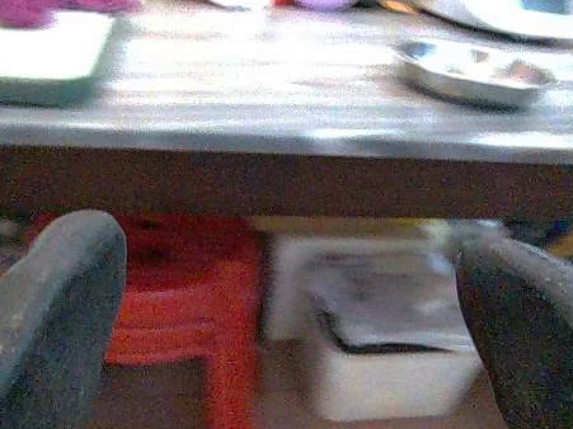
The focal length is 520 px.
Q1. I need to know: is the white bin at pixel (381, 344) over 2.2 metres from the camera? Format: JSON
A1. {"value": false}

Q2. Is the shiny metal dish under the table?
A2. No, it's on top.

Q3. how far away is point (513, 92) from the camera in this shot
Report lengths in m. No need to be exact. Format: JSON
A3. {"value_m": 0.48}

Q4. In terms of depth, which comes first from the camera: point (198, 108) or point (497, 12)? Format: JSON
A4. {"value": "point (198, 108)"}

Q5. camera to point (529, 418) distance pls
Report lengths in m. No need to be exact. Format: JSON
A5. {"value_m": 0.08}

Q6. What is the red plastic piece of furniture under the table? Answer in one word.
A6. Stool

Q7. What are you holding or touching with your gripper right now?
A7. The gripper is open and isn't holding anything.

